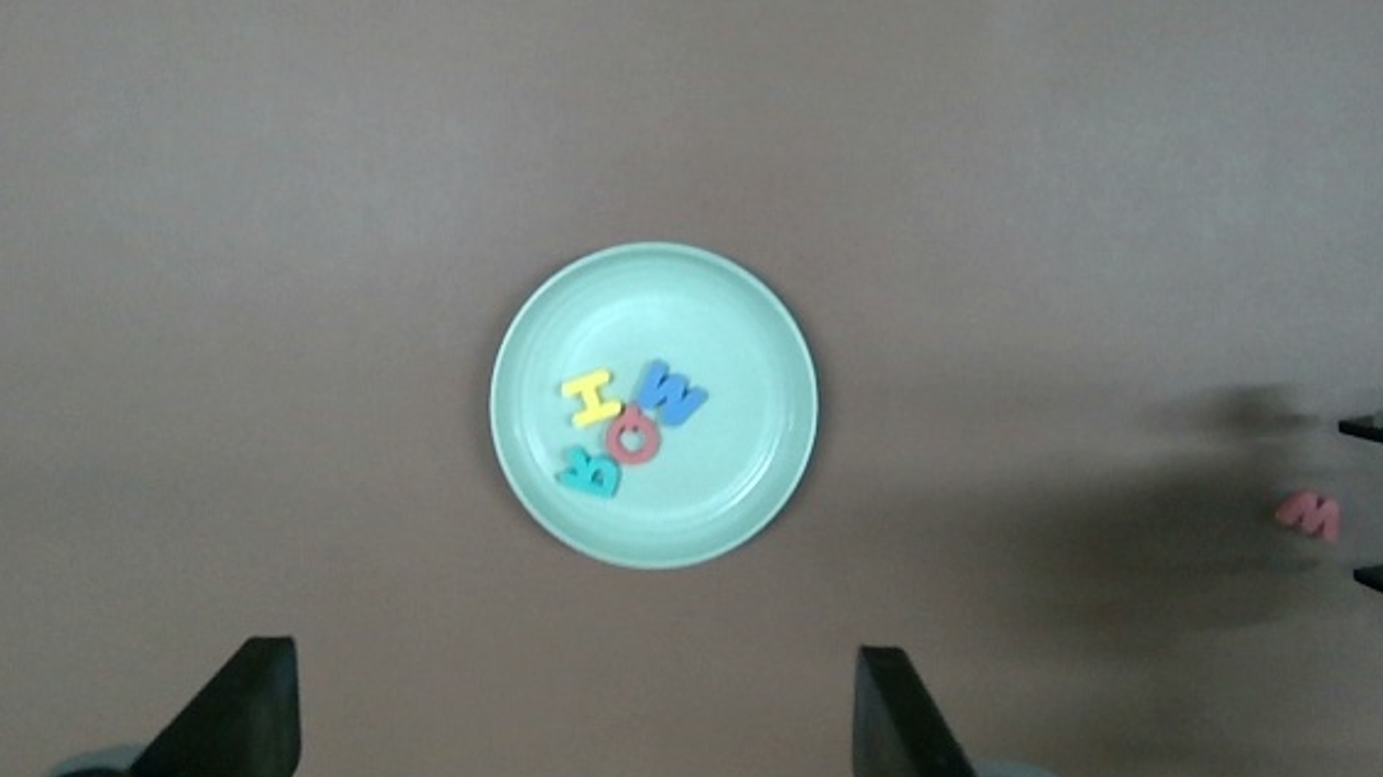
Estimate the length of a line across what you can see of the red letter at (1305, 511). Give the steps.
True size ~ 3.8 cm
Opposite edges: (1281, 503), (1341, 524)
Size in the image = sqrt((1341 - 1281)**2 + (524 - 503)**2) = 64 px
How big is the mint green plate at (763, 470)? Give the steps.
True size ~ 20.0 cm
Opposite edges: (489, 405), (817, 405)
Size in the image = 817 - 489 = 328 px
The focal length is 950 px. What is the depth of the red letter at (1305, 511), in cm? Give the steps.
Depth = focal length * true size / size in the image = 950 * 3.8 / 64 = 56.4 cm
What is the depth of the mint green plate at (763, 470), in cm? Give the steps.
Depth = focal length * true size / size in the image = 950 * 20.0 / 328 = 57.9 cm
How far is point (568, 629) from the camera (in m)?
0.62
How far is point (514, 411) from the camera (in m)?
0.59
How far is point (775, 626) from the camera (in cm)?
61.1
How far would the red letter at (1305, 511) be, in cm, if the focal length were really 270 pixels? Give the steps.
Depth = focal length * true size / size in the image = 270 * 3.8 / 64 = 16.0 cm
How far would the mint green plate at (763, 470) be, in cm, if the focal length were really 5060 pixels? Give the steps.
Depth = focal length * true size / size in the image = 5060 * 20.0 / 328 = 308.5 cm
